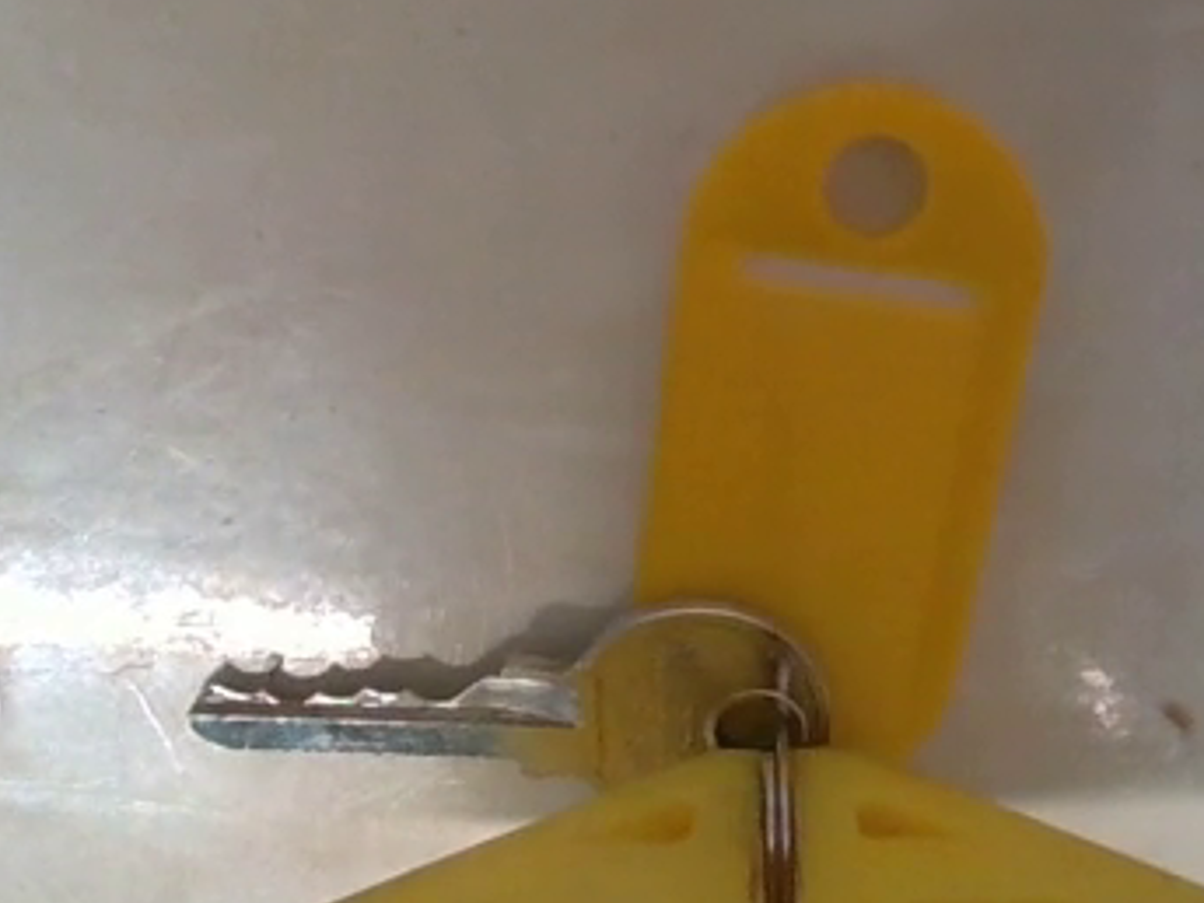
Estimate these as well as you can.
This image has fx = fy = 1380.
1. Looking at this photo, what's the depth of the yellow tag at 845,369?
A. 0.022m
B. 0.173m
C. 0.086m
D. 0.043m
C
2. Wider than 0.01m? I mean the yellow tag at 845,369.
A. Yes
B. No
A
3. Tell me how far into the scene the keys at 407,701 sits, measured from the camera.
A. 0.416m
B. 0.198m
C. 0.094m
C
